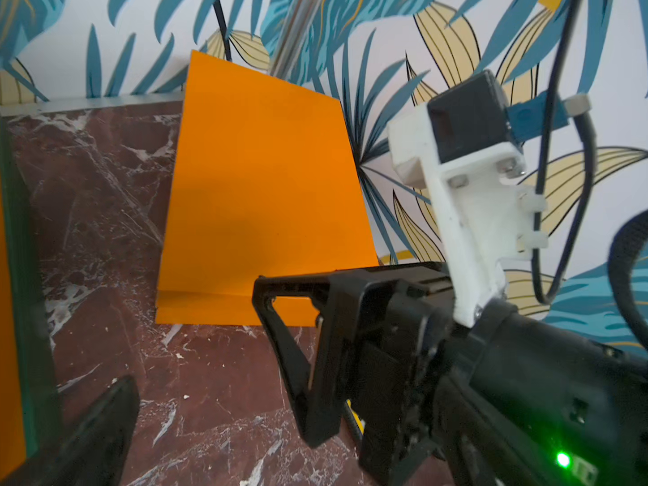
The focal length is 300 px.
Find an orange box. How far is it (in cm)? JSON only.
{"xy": [268, 214], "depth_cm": 34.5}
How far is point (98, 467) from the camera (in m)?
0.08
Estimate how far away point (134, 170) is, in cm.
43.6
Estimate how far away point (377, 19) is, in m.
0.47
